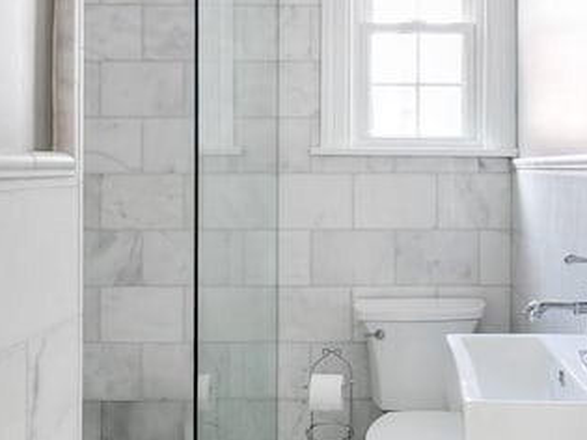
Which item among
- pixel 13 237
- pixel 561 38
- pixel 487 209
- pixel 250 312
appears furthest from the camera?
pixel 487 209

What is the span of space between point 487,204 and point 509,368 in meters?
1.18

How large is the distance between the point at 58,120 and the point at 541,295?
1686 millimetres

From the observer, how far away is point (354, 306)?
9.76 ft

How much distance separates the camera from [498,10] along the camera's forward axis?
2.95 metres

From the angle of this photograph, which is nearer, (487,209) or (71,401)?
(71,401)

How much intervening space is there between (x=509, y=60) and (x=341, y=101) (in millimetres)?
701

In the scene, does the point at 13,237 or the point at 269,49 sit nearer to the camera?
the point at 13,237

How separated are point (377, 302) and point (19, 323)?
2.03 m

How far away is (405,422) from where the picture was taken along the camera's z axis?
2.52 m

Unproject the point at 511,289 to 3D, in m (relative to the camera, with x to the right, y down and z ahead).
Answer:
(0.86, 0.28, 2.96)

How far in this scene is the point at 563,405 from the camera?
4.49 ft

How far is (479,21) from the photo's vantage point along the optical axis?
9.83 ft

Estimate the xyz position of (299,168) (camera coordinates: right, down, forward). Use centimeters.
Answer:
(3, -21, 308)

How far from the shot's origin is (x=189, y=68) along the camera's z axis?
3075mm

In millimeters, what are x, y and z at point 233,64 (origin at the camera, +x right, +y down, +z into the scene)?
(-165, -437, 2157)

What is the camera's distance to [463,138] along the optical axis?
121 inches

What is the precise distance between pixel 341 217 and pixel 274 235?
11.0 inches

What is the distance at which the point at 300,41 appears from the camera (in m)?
3.04

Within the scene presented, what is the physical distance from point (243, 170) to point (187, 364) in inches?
43.5

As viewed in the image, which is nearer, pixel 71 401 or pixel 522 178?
pixel 71 401

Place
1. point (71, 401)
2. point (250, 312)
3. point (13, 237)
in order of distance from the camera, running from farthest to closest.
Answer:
point (250, 312) → point (71, 401) → point (13, 237)

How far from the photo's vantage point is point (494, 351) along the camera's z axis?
1929 mm
